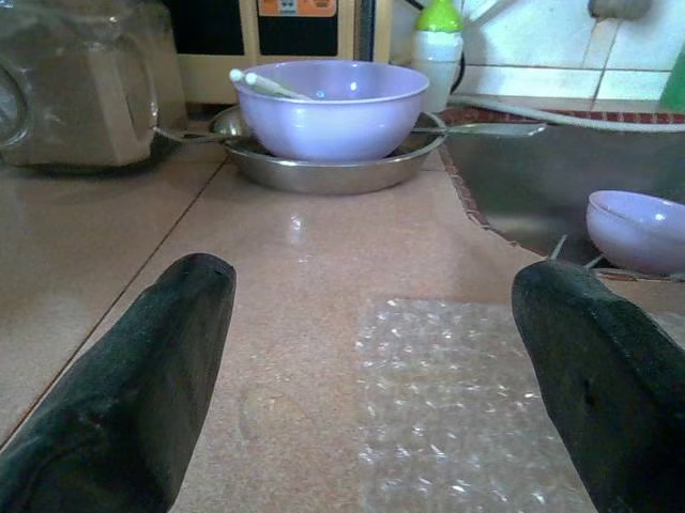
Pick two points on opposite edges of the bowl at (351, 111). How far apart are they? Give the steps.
Physical size ≈ 12.2 cm
Endpoints: (242, 111), (420, 111)
Apparent size = 420 - 242 = 178 px
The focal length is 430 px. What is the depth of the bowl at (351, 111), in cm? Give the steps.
Depth = focal length · physical size / apparent size = 430 · 12.2 / 178 = 29.5 cm
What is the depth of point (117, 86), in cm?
28.7
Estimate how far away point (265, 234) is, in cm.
26.2
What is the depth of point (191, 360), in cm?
7.4
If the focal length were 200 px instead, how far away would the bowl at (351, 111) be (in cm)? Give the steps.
Depth = focal length · physical size / apparent size = 200 · 12.2 / 178 = 13.7 cm
